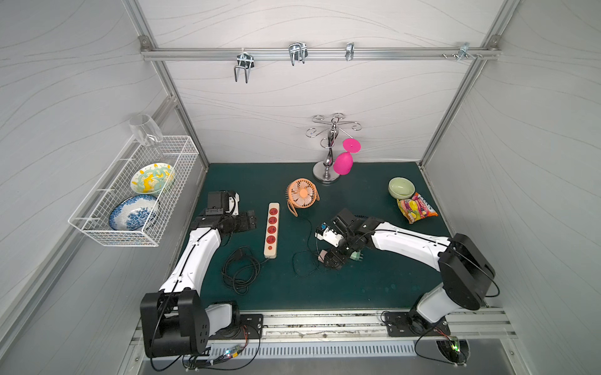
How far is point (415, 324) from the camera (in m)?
0.663
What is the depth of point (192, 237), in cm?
54.4
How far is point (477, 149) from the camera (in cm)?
88.8
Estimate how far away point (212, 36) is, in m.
0.801
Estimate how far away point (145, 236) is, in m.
0.555
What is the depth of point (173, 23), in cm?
78.4
